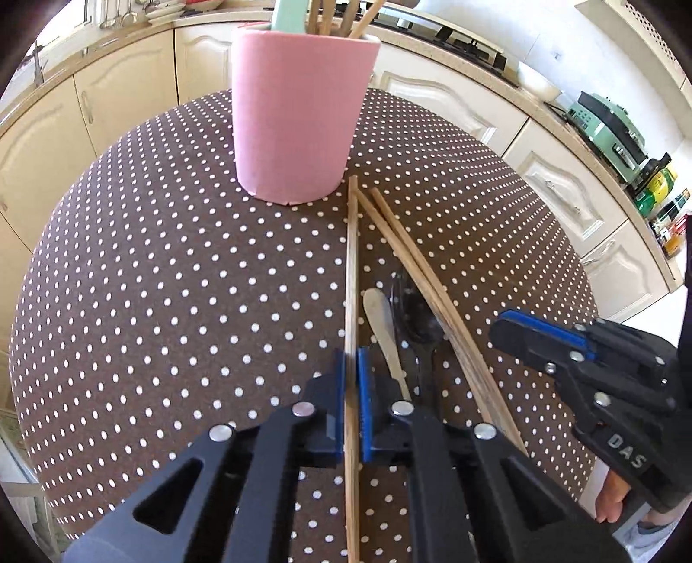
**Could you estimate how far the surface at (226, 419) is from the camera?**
9.9 cm or so.

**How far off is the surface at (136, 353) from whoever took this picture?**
About 9.9 cm.

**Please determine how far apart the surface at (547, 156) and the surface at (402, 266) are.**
Straight line: 61.4 cm.

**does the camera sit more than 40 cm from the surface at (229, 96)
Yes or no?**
no

